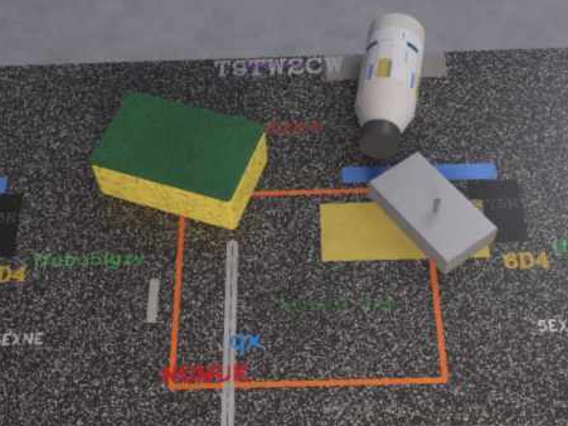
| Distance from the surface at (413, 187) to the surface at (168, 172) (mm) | 177 |
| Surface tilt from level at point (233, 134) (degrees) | 0 |
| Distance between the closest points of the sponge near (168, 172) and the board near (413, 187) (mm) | 83 |
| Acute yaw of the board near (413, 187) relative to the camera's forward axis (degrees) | 32 |
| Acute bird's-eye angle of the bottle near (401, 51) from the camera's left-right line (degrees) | 80 |
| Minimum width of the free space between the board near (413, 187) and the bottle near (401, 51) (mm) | 8 |
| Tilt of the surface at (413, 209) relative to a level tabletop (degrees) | 0 |
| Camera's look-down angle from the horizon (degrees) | 55 |
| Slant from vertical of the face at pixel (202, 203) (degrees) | 1 |
